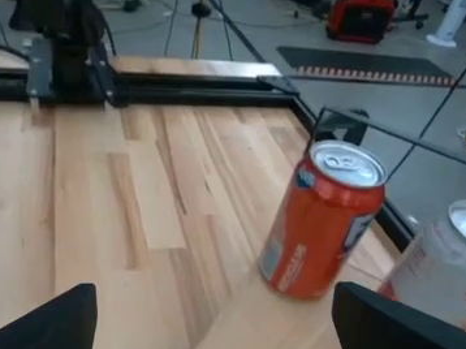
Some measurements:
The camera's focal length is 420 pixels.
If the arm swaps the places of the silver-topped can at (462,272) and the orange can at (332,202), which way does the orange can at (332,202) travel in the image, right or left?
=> right
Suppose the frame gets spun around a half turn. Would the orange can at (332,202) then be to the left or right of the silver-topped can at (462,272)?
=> right
